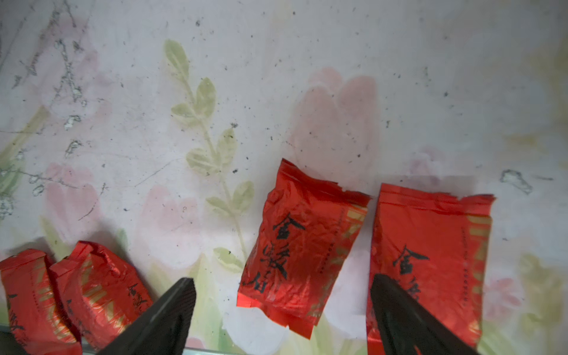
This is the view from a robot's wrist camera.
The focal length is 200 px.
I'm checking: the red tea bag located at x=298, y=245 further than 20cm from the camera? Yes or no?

No

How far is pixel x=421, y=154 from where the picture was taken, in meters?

It's roughly 0.116m from the lens.

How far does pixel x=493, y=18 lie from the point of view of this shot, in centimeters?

It's about 9.9cm away.

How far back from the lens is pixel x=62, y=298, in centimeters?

Approximately 15.6cm.

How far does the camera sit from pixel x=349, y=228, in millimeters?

Looks like 109mm.

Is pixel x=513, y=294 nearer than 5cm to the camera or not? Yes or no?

No

